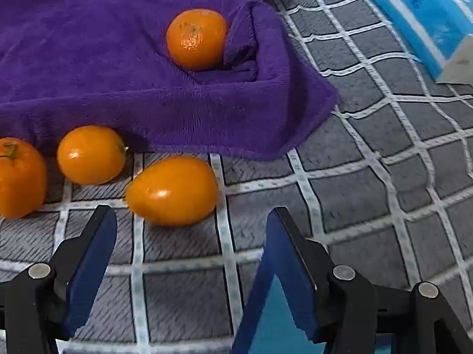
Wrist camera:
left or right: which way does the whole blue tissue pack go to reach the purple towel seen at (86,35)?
Left.
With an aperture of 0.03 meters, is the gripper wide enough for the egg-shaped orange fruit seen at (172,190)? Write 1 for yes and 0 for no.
0
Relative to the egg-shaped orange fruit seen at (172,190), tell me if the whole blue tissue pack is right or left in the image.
Right.
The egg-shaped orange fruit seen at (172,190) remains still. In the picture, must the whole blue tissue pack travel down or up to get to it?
Down.
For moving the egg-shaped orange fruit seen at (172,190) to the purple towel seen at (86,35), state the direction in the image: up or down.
Up.
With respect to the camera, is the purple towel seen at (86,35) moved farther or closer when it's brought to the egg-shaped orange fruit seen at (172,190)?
Closer.
